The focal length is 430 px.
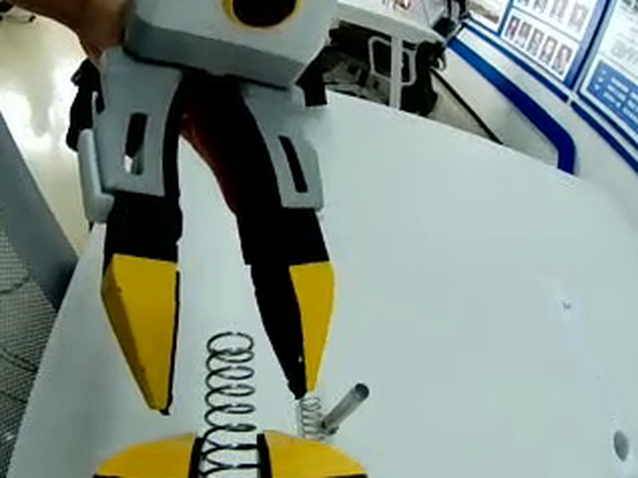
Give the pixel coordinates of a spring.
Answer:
[231, 412]

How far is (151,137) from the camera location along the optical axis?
13.5 centimetres

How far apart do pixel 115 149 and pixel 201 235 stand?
27.0cm

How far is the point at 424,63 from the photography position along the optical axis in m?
2.359

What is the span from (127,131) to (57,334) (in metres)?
0.211

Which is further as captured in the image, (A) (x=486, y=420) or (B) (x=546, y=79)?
(B) (x=546, y=79)

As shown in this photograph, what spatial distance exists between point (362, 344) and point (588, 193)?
3.010 ft

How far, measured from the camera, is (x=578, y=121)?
7.755ft

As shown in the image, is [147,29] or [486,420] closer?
[147,29]

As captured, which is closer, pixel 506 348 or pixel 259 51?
pixel 259 51

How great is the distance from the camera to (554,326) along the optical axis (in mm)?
478

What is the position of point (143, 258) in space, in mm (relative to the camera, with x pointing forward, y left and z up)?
(121, 53, -6)

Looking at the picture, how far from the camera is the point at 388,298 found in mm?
412

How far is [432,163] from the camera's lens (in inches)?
27.02

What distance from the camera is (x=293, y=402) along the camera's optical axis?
0.297 metres

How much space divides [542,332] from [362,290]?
0.249 m

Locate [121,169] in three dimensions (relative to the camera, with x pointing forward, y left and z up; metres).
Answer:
(0.126, 0.063, 0.023)

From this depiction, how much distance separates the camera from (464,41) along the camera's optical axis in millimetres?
3740
